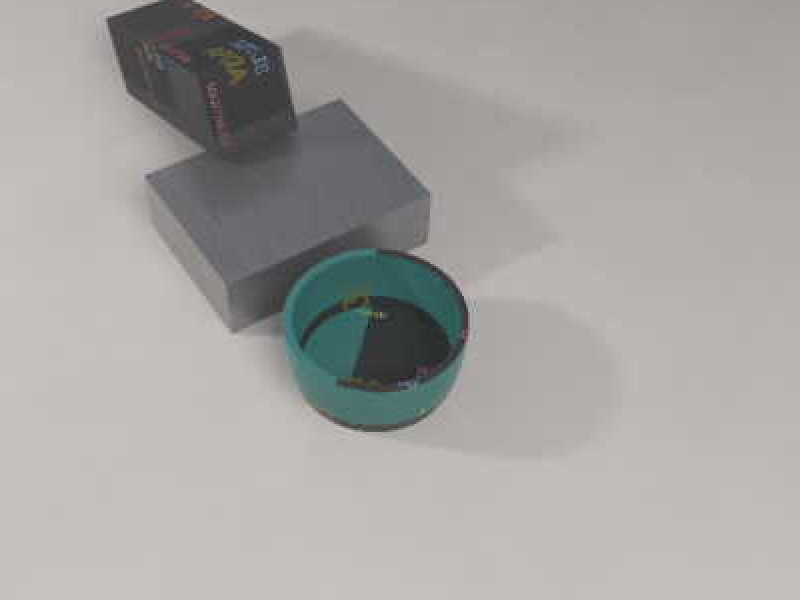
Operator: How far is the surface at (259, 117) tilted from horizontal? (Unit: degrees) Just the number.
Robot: 71
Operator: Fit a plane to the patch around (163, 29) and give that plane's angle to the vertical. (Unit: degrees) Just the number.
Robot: 71
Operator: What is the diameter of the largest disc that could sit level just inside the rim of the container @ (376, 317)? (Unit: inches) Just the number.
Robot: 3.1
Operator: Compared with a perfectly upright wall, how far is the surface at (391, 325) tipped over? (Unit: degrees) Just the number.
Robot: 90
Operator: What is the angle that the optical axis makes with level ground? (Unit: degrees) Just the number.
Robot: 50
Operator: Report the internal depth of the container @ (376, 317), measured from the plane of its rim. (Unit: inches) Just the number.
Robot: 1.4
